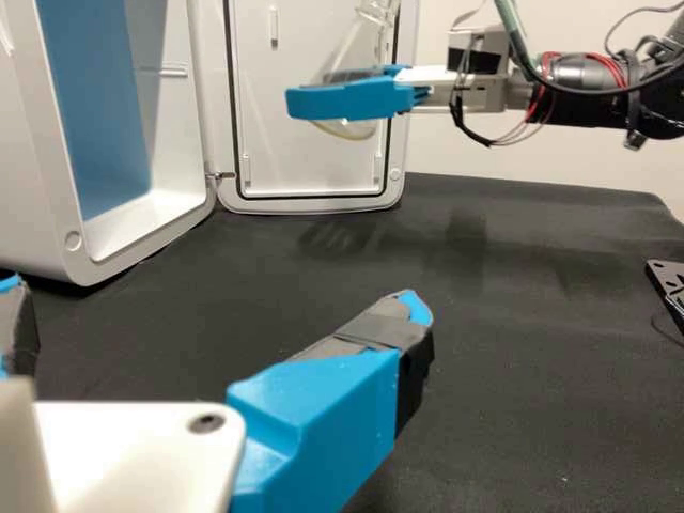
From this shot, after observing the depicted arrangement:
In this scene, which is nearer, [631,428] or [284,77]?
[631,428]

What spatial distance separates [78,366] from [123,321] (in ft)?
0.205

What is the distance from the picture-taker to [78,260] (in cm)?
44.0

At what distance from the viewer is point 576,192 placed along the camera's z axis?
2.547ft

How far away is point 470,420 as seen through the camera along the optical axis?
0.322 m

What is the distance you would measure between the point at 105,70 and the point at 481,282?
509 millimetres

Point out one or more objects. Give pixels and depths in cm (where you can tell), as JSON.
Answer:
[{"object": "bench", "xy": [512, 279], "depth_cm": 50.7}, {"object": "door", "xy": [309, 150], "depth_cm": 64.9}, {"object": "flask", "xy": [366, 44]}]

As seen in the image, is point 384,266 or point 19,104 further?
point 384,266

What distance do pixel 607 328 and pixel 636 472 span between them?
0.166 metres

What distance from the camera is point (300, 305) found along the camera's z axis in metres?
0.453

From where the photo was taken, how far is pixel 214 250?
55.8cm

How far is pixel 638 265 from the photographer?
547mm

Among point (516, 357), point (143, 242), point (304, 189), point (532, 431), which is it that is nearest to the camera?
point (532, 431)

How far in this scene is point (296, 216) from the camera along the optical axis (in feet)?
2.176

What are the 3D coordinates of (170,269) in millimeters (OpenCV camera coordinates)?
(-180, 12, 511)

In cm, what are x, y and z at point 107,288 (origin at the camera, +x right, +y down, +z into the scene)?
(-22.7, 2.9, 47.3)

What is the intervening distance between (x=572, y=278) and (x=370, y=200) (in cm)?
28.5

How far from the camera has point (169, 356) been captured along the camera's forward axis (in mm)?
379
